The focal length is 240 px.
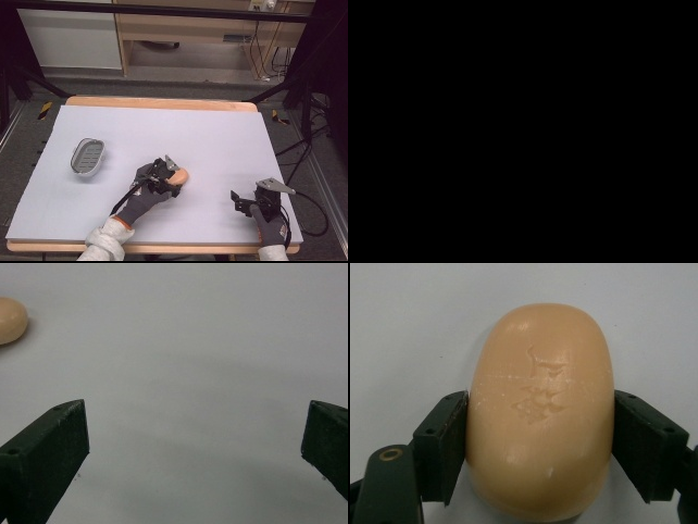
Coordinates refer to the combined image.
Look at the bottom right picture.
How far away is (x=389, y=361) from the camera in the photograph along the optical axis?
121 millimetres

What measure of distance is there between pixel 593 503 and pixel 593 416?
0.044 meters

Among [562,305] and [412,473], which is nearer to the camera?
[412,473]

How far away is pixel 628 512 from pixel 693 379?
6.9 cm

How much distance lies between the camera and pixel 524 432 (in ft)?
0.239

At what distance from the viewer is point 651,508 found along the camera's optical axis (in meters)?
0.097

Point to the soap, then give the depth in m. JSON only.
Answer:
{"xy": [540, 414], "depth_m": 0.074}

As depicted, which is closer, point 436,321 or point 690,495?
point 690,495

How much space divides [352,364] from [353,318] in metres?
0.031

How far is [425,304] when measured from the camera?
5.28 inches

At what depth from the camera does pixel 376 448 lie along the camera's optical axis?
0.345 feet

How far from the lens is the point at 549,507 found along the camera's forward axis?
0.232 feet

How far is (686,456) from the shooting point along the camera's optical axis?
0.220 ft

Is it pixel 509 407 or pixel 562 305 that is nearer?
pixel 509 407

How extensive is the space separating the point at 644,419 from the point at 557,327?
42 millimetres

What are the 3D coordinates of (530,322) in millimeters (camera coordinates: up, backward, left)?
(27, -89, -3)

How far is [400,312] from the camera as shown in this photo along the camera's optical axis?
0.433ft

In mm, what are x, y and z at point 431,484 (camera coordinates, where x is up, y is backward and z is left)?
(-26, -66, 27)
